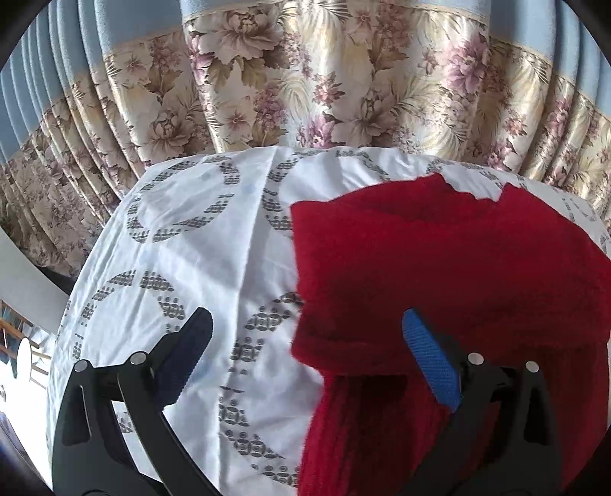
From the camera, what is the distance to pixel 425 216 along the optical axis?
0.670 feet

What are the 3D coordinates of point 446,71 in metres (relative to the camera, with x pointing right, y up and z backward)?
(0.239, 0.294, -0.263)

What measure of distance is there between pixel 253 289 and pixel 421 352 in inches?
5.43

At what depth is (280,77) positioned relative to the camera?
1.304ft

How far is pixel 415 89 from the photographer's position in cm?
34.7

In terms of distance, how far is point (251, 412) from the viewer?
0.421ft

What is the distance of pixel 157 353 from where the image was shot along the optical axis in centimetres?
6.7

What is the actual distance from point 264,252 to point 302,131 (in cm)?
35.4

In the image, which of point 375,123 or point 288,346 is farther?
point 375,123

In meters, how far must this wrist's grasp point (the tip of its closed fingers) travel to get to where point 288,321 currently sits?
0.047

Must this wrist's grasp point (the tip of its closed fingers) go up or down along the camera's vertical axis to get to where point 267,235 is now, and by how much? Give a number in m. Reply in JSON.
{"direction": "up", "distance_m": 0.044}

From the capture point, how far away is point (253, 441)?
115mm

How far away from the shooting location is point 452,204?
0.213 meters

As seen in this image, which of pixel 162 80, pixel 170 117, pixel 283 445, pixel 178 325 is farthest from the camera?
pixel 170 117

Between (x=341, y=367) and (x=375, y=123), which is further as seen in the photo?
(x=375, y=123)

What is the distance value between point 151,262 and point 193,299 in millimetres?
76

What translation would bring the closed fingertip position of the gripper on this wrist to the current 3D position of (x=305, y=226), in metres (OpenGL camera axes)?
(0.000, 0.050, -0.058)

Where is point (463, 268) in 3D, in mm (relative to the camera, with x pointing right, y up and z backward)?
(120, -18, -149)

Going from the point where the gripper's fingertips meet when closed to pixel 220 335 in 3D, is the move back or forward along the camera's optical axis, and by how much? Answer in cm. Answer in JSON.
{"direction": "forward", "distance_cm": 3.3}

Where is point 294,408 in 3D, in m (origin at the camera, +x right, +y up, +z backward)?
(-0.008, -0.110, -0.130)

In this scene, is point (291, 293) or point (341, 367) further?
point (291, 293)

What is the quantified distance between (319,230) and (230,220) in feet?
0.352

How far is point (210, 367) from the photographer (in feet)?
0.486

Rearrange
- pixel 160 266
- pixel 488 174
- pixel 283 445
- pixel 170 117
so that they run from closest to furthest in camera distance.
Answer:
pixel 283 445, pixel 160 266, pixel 488 174, pixel 170 117

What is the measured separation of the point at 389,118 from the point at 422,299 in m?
0.433

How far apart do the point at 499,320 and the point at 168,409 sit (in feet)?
0.849

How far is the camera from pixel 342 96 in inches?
12.89
